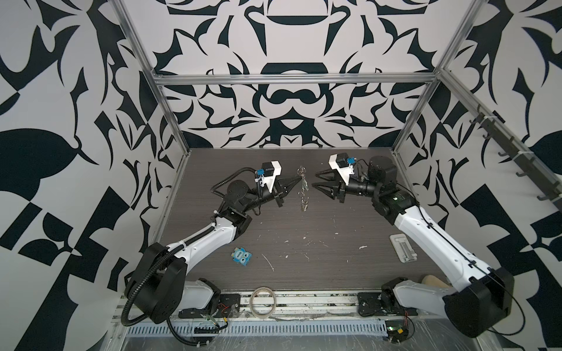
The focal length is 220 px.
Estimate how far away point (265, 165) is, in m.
0.601
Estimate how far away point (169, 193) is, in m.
1.106
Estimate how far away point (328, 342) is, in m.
0.691
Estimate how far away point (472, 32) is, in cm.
79.6
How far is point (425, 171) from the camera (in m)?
1.017
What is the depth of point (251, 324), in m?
0.721
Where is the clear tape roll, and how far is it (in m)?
(254, 312), 0.730 m
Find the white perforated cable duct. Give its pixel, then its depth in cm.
(285, 327), 72.0 cm
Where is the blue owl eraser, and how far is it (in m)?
(240, 255), 0.850 m
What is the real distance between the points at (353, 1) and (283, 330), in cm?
111.7
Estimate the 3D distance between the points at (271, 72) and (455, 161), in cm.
81.6
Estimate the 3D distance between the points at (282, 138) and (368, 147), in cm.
49.6
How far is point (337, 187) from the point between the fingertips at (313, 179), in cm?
9.4
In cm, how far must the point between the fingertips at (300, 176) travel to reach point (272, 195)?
10.7
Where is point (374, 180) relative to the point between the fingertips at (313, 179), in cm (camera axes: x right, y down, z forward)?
14.6, -0.1, -10.6
